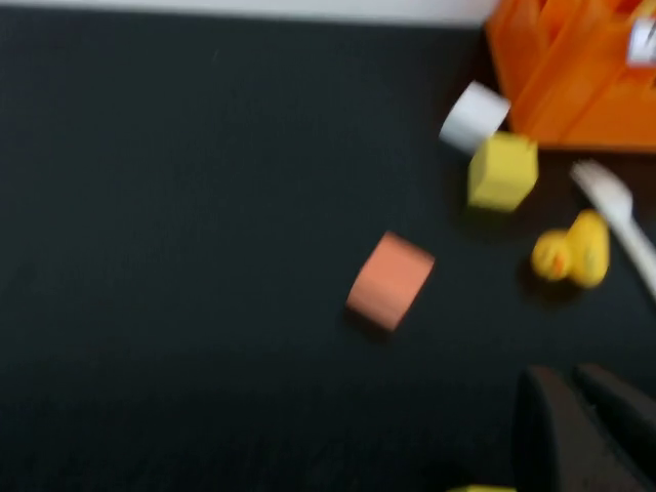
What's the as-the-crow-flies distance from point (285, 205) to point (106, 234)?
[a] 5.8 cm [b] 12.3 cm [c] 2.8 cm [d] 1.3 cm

b

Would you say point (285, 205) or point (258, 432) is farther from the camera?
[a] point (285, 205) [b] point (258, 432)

a

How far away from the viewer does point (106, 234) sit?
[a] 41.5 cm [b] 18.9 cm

a

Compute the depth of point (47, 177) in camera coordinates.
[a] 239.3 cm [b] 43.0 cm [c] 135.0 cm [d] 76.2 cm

b

